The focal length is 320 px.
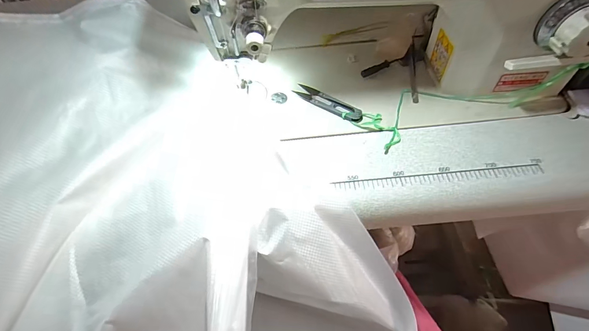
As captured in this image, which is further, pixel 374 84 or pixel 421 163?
pixel 374 84

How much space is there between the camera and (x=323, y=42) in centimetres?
48.7

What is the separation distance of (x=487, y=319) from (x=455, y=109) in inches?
24.37

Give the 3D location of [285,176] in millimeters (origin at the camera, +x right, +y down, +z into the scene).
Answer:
(-10, 12, 350)

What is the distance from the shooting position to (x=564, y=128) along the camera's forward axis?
0.363m

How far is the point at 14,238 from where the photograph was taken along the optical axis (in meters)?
0.282

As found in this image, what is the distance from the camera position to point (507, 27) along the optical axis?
0.326 metres

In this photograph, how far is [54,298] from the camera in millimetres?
306

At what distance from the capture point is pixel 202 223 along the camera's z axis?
0.976 feet

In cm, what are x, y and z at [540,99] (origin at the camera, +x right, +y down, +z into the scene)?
(29.8, -8.0, 39.4)

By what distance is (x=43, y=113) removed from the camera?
1.069 ft

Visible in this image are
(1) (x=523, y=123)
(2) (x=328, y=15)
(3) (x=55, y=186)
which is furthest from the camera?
(2) (x=328, y=15)

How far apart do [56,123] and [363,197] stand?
12.55 inches

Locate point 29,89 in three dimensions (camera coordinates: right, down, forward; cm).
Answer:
(-27.3, -7.8, 33.5)

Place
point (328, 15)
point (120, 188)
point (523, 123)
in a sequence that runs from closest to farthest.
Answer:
point (120, 188) < point (523, 123) < point (328, 15)

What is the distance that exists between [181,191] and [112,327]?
0.425 feet

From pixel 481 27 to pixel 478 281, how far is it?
735mm

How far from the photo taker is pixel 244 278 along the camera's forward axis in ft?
0.923

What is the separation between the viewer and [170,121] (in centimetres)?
36.5

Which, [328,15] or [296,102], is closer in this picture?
[296,102]

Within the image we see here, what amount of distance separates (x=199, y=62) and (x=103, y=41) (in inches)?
4.54

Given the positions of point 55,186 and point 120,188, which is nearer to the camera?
point 55,186

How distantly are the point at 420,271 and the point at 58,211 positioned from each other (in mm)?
836
